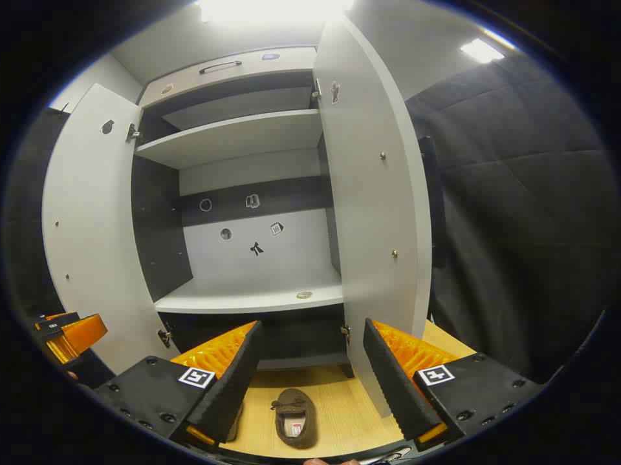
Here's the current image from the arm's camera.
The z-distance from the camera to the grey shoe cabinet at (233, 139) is 0.498 m.
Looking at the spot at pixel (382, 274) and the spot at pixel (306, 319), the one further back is the spot at pixel (306, 319).
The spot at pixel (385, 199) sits 0.171 m from the camera.
